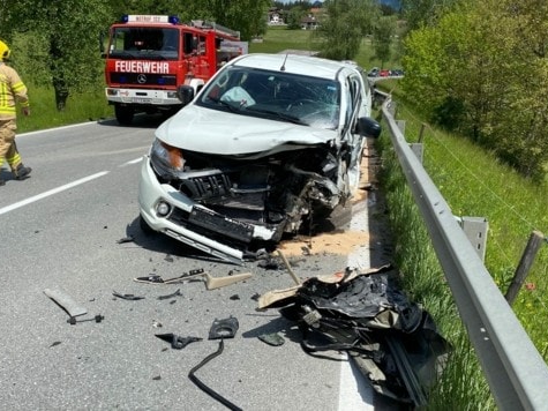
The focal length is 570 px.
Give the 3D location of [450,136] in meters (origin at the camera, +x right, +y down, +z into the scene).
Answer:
(6.75, -2.63, 22.36)

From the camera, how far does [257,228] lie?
5.22 metres

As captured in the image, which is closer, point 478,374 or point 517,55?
point 478,374

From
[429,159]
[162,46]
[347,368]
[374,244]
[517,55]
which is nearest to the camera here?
[347,368]

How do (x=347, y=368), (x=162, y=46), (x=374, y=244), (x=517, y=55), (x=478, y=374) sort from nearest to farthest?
1. (x=478, y=374)
2. (x=347, y=368)
3. (x=374, y=244)
4. (x=162, y=46)
5. (x=517, y=55)

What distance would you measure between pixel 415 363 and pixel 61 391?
6.55 feet

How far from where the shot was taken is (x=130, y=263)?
510 cm

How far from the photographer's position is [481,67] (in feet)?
88.9

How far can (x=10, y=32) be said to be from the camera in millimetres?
16728

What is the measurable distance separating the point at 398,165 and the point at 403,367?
5.88m

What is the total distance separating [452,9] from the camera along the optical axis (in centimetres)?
4508

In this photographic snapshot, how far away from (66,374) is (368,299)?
1983 millimetres

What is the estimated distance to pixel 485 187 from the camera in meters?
9.13

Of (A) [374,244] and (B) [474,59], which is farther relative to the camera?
(B) [474,59]

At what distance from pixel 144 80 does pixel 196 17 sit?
854 inches

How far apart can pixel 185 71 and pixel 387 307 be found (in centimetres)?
1307

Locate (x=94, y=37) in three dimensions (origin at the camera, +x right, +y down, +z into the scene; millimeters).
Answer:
(-5689, -5310, 17846)

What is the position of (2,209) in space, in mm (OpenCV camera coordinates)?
(-3159, 47, 6524)

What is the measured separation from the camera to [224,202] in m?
5.24

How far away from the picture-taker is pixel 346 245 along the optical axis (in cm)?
597

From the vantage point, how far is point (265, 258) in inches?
212

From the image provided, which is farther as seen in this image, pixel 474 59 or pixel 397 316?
pixel 474 59

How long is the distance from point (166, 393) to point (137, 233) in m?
3.07
